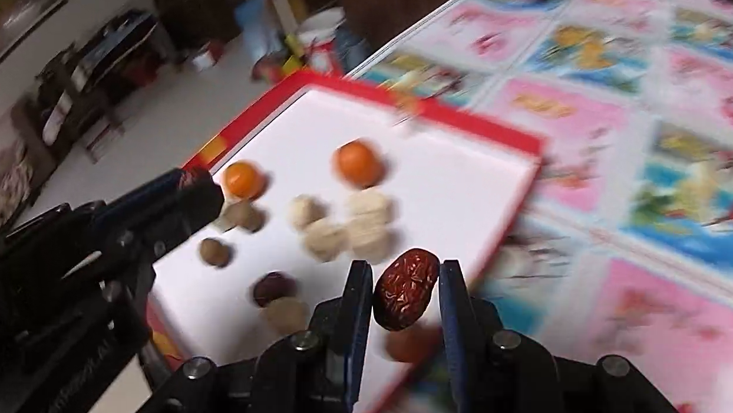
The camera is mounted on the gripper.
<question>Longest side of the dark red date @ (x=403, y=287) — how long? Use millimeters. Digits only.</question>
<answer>29</answer>
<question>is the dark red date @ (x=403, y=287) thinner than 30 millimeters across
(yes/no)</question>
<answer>Yes</answer>
